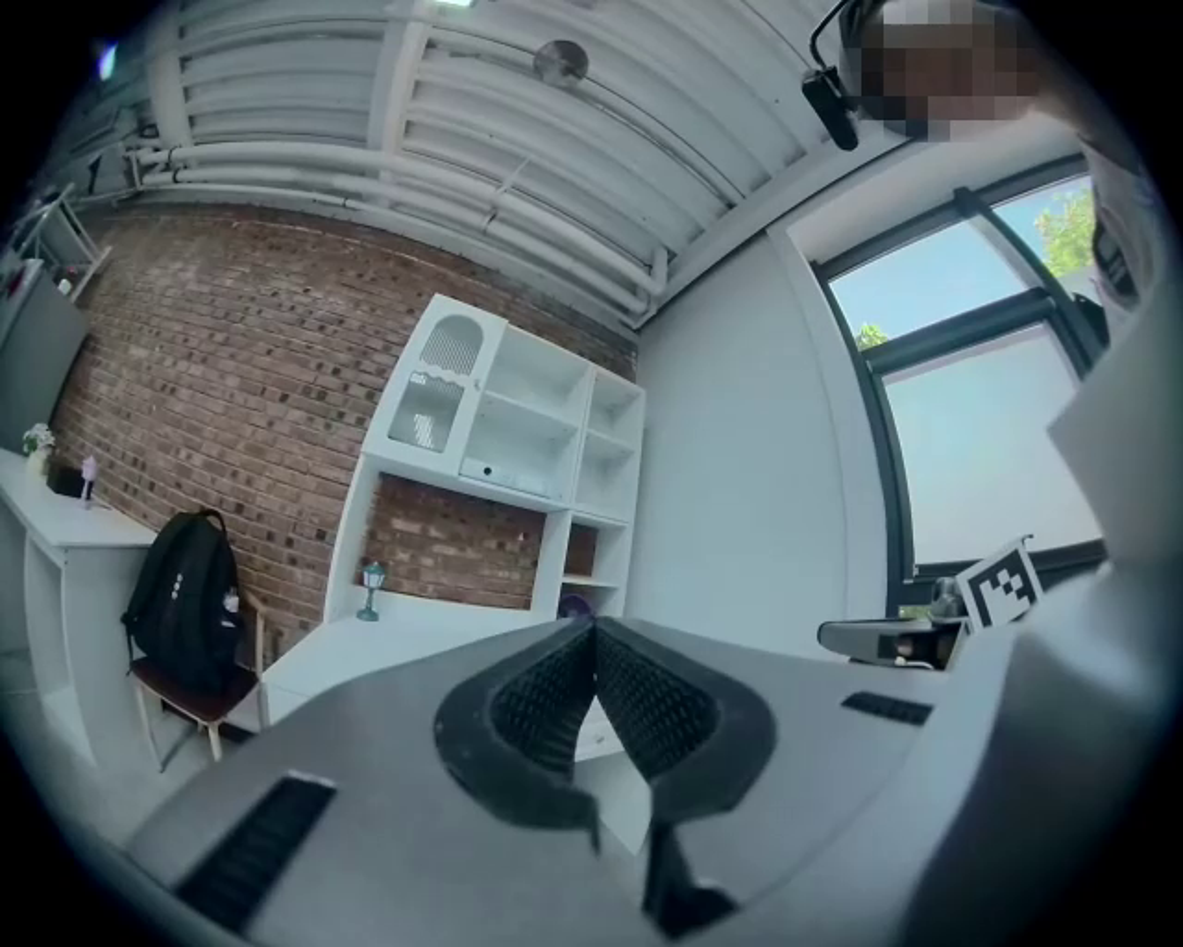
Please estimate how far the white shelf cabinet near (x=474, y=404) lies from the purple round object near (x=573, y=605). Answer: 813mm
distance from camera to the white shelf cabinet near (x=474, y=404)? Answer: 900mm
